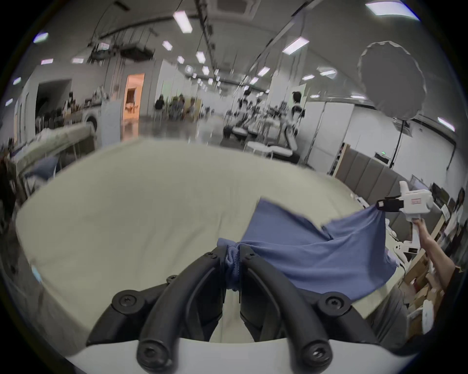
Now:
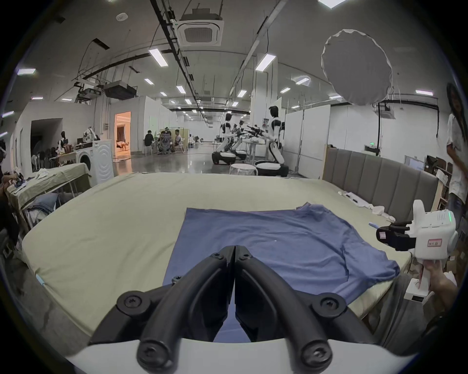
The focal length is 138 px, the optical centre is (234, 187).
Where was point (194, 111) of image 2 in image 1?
[210, 81]
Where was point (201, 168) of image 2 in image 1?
[207, 139]
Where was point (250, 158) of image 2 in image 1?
[261, 138]
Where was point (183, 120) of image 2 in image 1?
[197, 88]
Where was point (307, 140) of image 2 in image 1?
[322, 133]
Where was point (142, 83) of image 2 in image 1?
[161, 47]
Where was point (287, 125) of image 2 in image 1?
[306, 113]
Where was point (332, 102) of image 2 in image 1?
[354, 101]
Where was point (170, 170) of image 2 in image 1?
[177, 138]
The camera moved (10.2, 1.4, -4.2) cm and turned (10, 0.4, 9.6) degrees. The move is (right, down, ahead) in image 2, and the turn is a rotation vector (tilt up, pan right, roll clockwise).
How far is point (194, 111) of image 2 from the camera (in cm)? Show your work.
Match in image 1: (210, 81)
Lens distortion: too large to triangulate
Depth ≈ 673.0 cm
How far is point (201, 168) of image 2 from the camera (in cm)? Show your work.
Match in image 1: (207, 139)
Lens distortion: small
Corrected for the turn = (207, 139) rotated by (-10, -0.4, -9.6) degrees = (202, 170)
Shift in y = 170 - 168 = 2 px, too small to triangulate
Depth ≈ 384.7 cm
